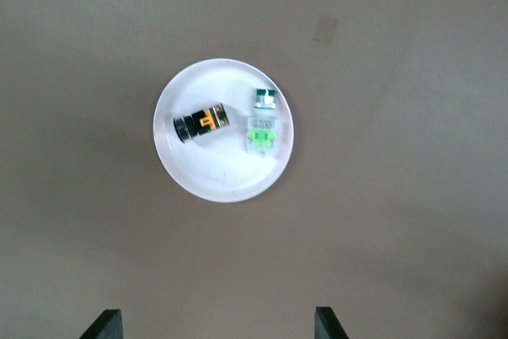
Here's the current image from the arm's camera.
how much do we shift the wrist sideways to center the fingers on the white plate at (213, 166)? For the white plate: 29 mm to the left.
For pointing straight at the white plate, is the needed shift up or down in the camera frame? Up, as the camera sees it.
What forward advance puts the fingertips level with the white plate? Close to 300 mm.
